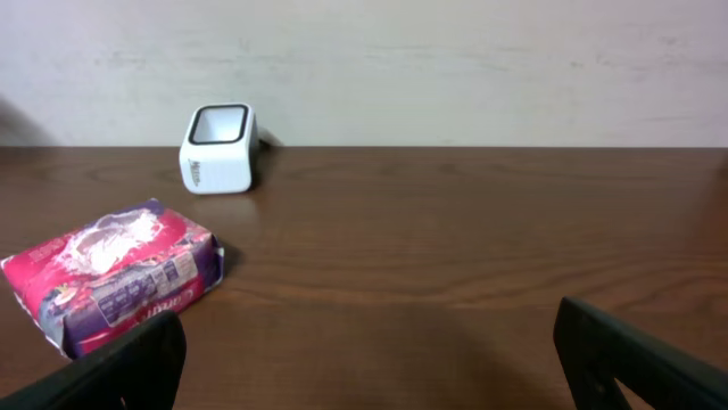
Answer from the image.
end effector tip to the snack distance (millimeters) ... 254
